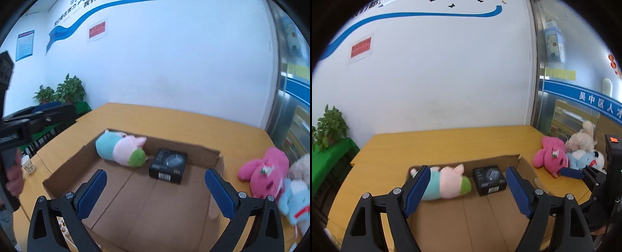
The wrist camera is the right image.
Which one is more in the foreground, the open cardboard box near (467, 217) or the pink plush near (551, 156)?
The open cardboard box is closest.

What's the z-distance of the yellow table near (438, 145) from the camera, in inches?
The depth is 25.4 inches.

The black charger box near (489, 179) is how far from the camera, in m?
Around 0.363 meters.

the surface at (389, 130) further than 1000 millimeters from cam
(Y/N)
N.

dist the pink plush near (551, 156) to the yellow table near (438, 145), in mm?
Around 578 millimeters.

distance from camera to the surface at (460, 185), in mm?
That's 313 millimeters.

